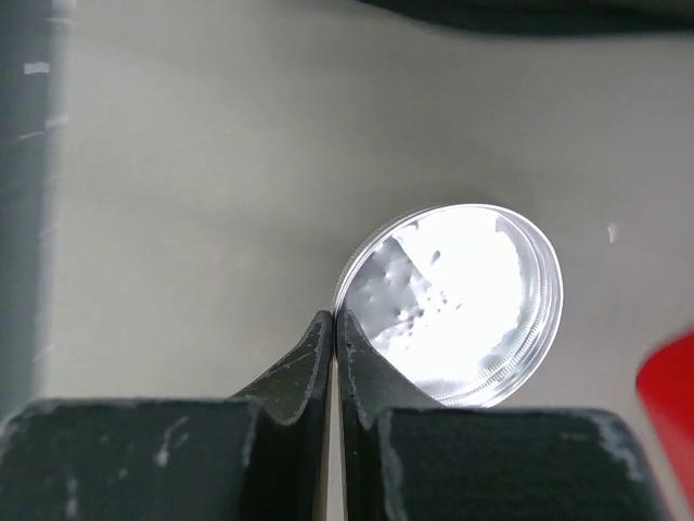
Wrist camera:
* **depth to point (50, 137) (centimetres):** 15.9
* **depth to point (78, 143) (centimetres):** 16.0
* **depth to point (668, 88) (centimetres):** 16.6
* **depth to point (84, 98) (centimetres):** 15.5
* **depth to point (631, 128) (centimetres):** 17.0
